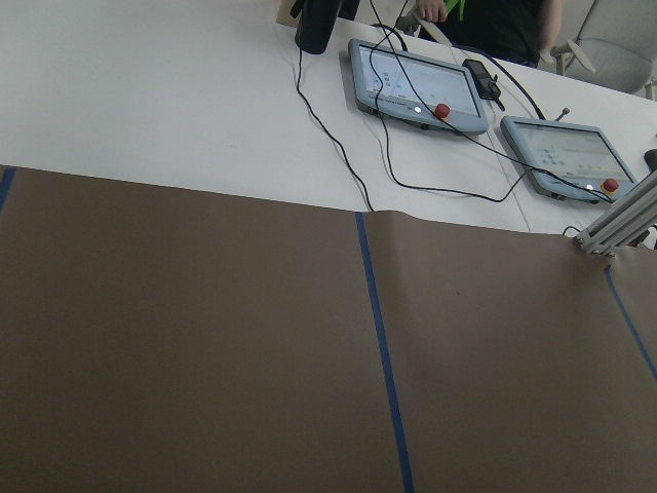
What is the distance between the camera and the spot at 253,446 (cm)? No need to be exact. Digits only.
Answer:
42
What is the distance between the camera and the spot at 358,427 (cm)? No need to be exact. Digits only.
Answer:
46
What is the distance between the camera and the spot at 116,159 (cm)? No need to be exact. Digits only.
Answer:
68
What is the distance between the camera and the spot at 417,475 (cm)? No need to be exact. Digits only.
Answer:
45
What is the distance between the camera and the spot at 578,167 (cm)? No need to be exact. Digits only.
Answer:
102
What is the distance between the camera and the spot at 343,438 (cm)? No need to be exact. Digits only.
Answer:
45
